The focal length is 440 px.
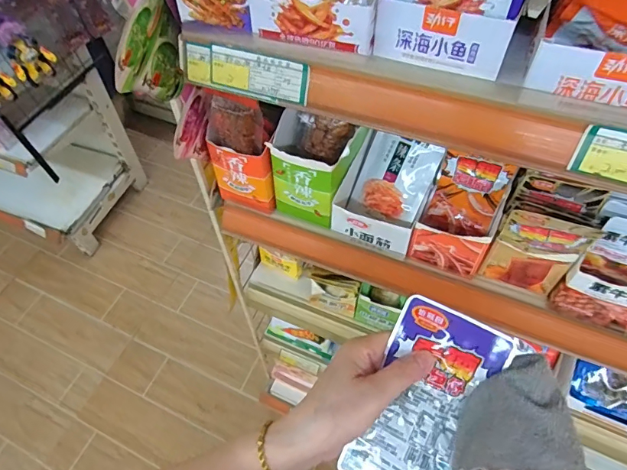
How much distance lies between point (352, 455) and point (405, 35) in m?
0.339

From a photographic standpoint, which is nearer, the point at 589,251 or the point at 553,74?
the point at 553,74

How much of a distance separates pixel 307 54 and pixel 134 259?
62.58 inches

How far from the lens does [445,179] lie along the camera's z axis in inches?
20.96

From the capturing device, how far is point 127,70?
406mm

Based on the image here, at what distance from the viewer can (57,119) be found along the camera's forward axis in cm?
146.3

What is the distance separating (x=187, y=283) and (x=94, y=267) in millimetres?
457

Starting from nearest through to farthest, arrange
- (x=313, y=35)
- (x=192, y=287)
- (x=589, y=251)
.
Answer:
(x=313, y=35), (x=589, y=251), (x=192, y=287)

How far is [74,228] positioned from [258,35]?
1.566 meters

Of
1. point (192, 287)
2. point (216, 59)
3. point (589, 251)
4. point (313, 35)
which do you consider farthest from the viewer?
point (192, 287)

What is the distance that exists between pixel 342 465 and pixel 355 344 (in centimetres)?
9.2

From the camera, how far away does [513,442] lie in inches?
11.27

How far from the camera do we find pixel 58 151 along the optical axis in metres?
1.527

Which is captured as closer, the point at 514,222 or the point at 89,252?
the point at 514,222

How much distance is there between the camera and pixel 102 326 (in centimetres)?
163.9

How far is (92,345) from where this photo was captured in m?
1.609

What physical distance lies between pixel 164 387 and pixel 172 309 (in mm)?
284

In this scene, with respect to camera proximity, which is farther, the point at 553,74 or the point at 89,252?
the point at 89,252

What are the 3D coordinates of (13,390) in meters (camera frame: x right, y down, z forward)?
(-1.068, 0.552, 1.517)

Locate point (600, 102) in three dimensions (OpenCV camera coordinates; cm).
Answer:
(20.7, -9.6, 32.8)

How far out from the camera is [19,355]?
167.0 cm

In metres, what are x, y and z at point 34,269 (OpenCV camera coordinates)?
(-1.168, 0.144, 1.780)

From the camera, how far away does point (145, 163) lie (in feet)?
6.472
